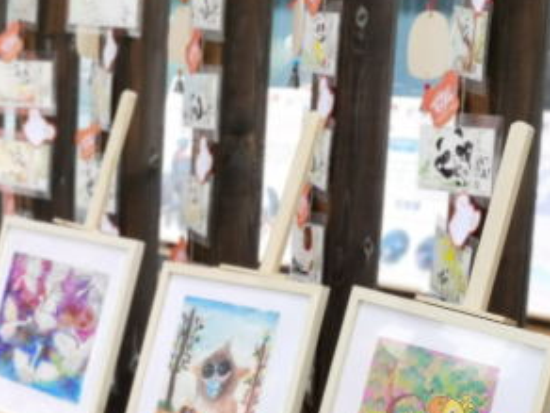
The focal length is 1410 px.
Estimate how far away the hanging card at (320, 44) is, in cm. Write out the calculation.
Edges: (324, 10), (319, 75)
Actual span ≈ 12.5 cm
Apparent span = sqrt((324 - 319)^2 + (75 - 10)^2) = 65 px
Distance from the camera = focal length * actual span / apparent span = 1410 * 12.5 / 65 = 271.2 cm
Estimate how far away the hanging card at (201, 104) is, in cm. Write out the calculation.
Edges: (218, 68), (215, 140)
Actual span ≈ 15.6 cm
Apparent span = sqrt((218 - 215)^2 + (140 - 68)^2) = 72 px
Distance from the camera = focal length * actual span / apparent span = 1410 * 15.6 / 72 = 305.5 cm
